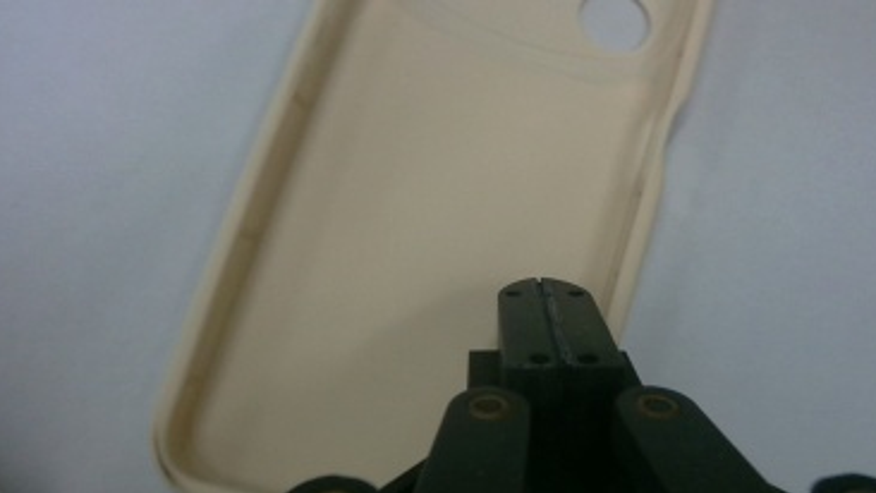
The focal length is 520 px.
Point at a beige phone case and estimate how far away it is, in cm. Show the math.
Position in the image: (453, 175)
Opposite edges: (240, 187), (628, 304)
Size in pixels = sqrt((628 - 240)^2 + (304 - 187)^2) = 405 px
Actual size ≈ 9.0 cm
Distance from the camera = focal length * actual size / size in pixels = 520 * 9.0 / 405 = 11.6 cm
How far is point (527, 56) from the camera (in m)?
0.125
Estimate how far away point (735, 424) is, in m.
0.117
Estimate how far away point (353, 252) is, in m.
0.114
